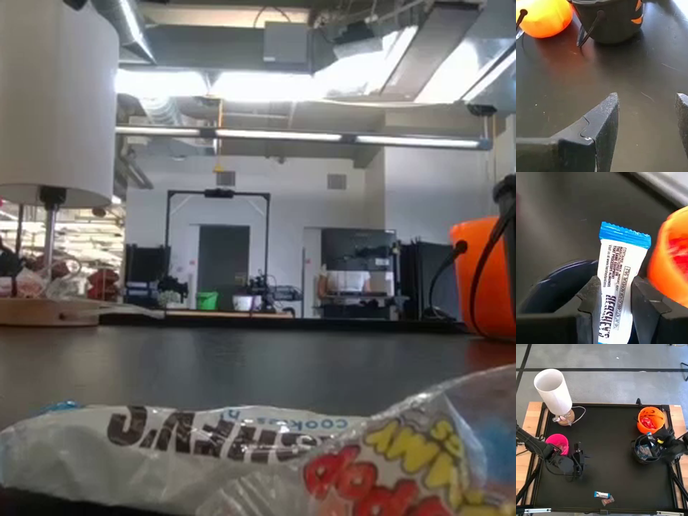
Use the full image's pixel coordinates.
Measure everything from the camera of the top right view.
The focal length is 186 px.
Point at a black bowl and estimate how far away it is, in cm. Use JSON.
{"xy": [605, 1], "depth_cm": 33.5}
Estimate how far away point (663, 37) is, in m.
0.44
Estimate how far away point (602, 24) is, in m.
0.38
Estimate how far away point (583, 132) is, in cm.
6.3
